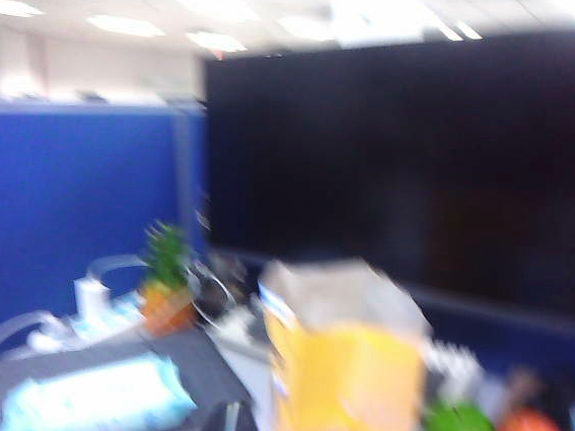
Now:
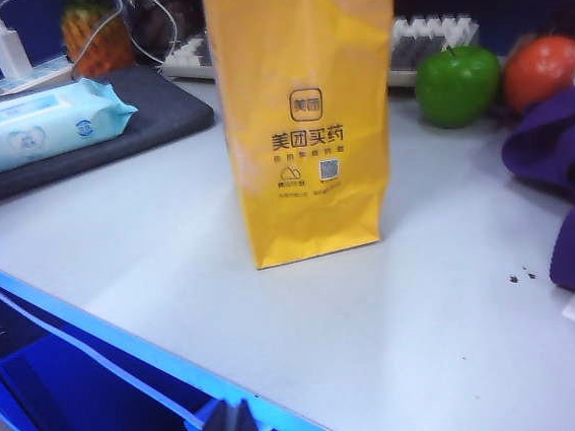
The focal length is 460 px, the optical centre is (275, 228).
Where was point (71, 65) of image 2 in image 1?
[141, 316]
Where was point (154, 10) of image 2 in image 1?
[218, 286]
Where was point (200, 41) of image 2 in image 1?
[250, 318]
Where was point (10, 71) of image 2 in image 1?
[91, 319]
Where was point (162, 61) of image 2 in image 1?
[215, 324]
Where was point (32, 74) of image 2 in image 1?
[108, 323]
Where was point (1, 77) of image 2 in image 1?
[80, 319]
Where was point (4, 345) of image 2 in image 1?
out of view
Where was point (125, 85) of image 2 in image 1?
[183, 354]
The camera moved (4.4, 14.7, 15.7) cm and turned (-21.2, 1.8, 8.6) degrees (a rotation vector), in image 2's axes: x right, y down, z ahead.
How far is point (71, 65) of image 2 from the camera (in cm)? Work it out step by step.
In image 1: (141, 316)
Lens distortion: small
With the camera's turn undone = (141, 316) rotated by (21.2, -1.8, -8.6) degrees = (128, 165)
Parallax in y = 165 - 65 = 100 px
Pixels from centre = 165 - 228 = -63 px
Depth = (focal length * move down - pixels from centre * move ahead) / parallax = (460 * 14.7 - (-63) * 15.7) / 100 = (6762 - (-989.1)) / 100 = 7751.1 / 100 = 77.5 cm
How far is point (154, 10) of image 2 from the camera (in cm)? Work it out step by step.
In image 1: (218, 286)
Lens distortion: small
With the camera's turn undone = (218, 286) rotated by (21.2, -1.8, -8.6) degrees = (198, 123)
Parallax in y = 123 - 10 = 113 px
Pixels from centre = 123 - 228 = -105 px
Depth = (focal length * move down - pixels from centre * move ahead) / parallax = (460 * 14.7 - (-105) * 15.7) / 113 = (6762 - (-1648.5)) / 113 = 8410.5 / 113 = 74.4 cm
